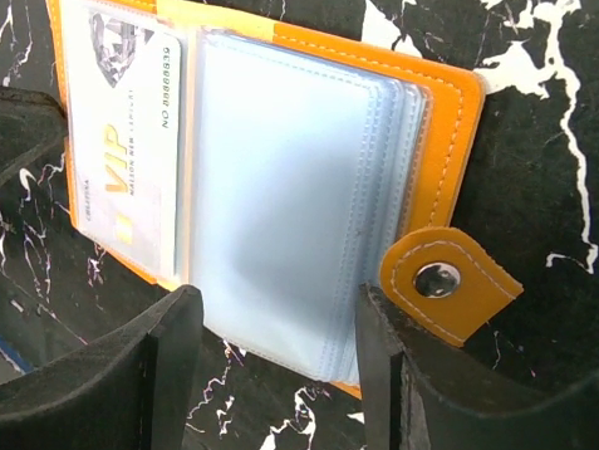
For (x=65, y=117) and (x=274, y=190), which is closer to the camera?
(x=274, y=190)

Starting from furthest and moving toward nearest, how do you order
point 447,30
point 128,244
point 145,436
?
point 128,244 → point 447,30 → point 145,436

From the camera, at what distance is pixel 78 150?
0.20 metres

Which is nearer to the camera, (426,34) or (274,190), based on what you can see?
(426,34)

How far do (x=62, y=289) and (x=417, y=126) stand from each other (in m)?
0.21

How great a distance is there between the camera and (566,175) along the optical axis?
117 millimetres

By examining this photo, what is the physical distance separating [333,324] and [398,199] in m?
0.04

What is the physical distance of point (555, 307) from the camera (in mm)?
128

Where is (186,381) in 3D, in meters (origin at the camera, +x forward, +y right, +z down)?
(0.128, -0.027, 0.037)

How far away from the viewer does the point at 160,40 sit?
16.0 cm

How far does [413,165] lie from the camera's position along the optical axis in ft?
0.43

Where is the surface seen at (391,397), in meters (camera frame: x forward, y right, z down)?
(0.091, 0.015, 0.029)

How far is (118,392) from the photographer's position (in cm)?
8.0

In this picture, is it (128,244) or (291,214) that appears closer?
(291,214)

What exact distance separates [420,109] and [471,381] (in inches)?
2.68

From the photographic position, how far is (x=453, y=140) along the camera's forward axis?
0.12m

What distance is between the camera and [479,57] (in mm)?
120

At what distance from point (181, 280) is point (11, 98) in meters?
0.09

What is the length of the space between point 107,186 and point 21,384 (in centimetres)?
12.8

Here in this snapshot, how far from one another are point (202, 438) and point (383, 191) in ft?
0.52

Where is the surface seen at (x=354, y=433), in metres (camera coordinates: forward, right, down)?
(0.182, 0.019, 0.070)

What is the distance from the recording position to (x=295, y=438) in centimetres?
20.1

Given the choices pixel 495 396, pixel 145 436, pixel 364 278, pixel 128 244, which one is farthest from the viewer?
pixel 128 244
